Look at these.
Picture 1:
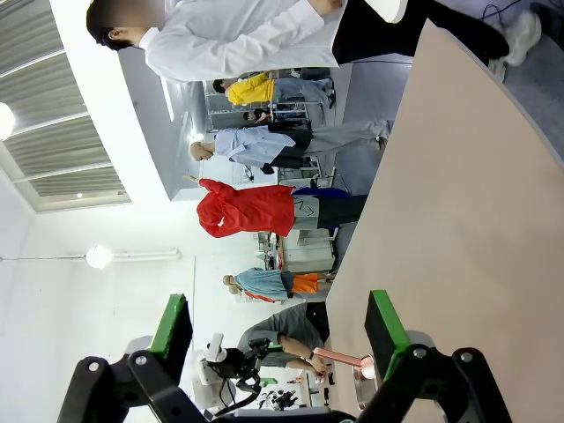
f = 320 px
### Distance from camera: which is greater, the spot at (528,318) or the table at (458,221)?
table at (458,221)

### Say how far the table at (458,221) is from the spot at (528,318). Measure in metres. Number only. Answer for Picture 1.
0.17

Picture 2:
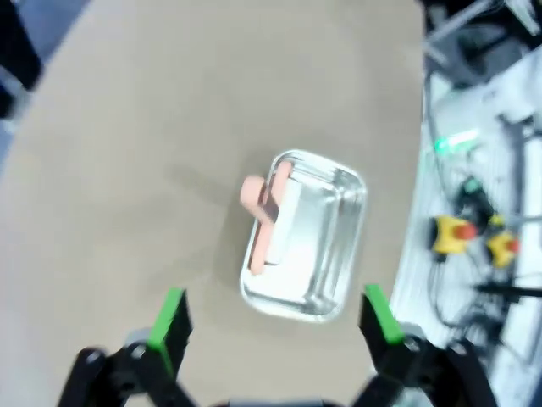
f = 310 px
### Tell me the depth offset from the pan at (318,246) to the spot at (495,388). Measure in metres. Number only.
0.21

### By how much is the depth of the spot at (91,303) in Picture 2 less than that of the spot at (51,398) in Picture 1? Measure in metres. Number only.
2.82

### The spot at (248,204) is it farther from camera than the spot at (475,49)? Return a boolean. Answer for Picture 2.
false

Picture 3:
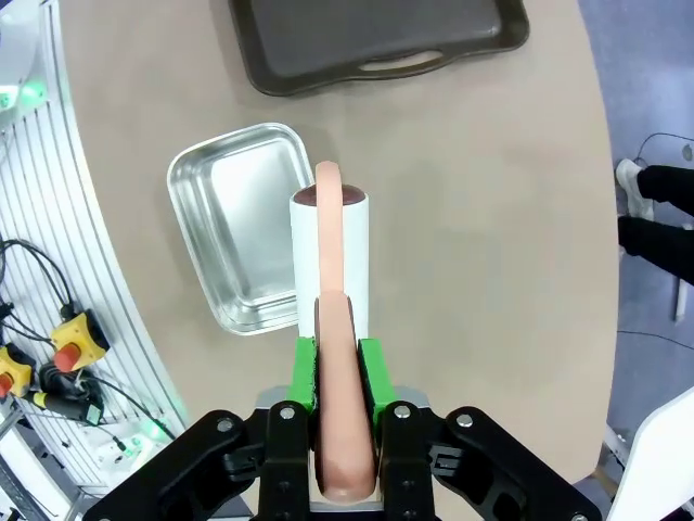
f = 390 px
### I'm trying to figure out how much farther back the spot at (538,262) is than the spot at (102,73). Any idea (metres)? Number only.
0.09

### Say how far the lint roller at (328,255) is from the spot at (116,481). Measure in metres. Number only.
0.69

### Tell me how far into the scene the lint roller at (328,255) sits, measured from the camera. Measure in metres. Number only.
0.18

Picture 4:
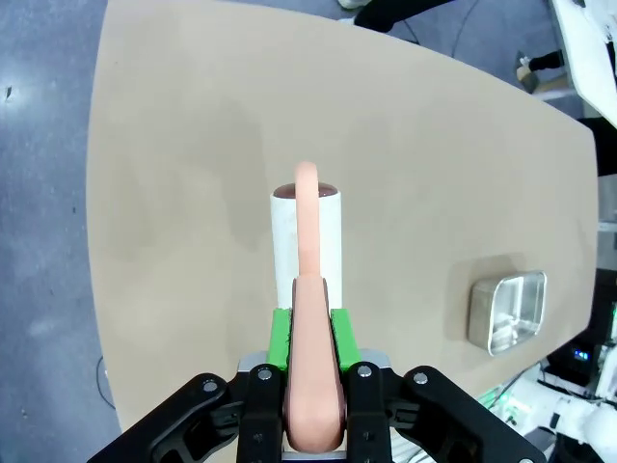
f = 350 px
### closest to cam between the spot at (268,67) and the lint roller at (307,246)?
lint roller at (307,246)

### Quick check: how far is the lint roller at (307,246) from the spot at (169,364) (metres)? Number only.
0.27

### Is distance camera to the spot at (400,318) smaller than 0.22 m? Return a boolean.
false

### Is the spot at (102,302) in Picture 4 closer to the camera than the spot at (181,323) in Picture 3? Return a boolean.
true

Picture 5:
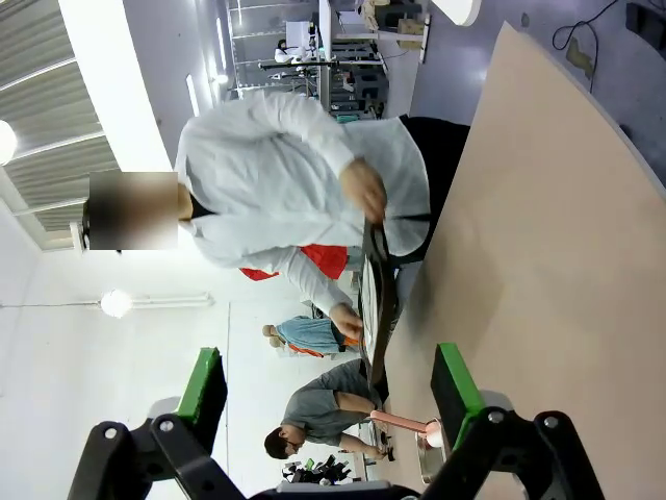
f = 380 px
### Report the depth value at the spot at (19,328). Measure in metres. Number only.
3.54

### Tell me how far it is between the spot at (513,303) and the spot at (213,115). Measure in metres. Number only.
0.75

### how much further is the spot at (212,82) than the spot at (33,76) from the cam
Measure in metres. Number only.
1.50

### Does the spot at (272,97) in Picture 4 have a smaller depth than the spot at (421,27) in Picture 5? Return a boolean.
true

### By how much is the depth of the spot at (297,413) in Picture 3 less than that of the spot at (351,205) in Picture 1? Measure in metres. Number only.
2.43

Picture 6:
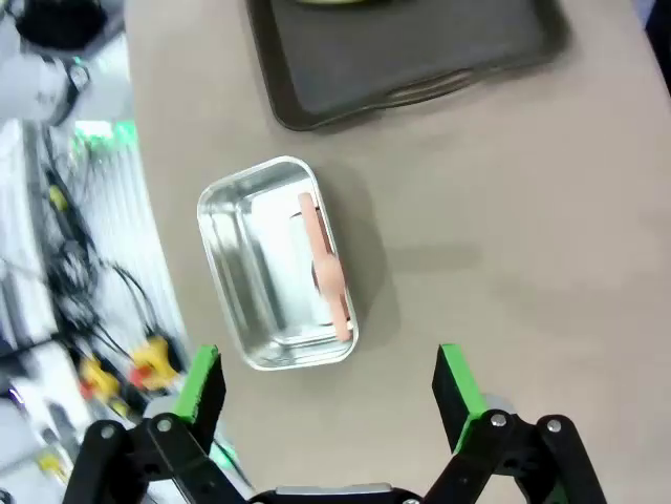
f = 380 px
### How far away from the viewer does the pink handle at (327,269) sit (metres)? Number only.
0.32

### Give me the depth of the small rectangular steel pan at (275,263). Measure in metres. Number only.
0.40

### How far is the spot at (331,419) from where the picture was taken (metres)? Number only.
0.41

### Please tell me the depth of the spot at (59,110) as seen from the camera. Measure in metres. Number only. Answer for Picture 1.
3.06

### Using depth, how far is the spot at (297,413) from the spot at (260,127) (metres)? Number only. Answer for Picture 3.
0.27

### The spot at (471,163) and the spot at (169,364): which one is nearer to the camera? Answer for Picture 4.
spot at (169,364)

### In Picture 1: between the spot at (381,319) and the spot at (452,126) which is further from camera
spot at (452,126)

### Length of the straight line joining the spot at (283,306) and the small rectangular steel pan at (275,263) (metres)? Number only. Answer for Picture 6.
0.05

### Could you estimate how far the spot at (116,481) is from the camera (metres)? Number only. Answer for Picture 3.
0.56

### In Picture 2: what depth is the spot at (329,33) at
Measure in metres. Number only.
0.46

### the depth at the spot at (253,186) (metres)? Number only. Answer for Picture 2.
0.23

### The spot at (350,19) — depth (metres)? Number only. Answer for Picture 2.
0.47

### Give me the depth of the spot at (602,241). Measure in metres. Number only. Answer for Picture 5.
0.28

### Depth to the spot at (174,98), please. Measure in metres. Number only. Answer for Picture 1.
3.87

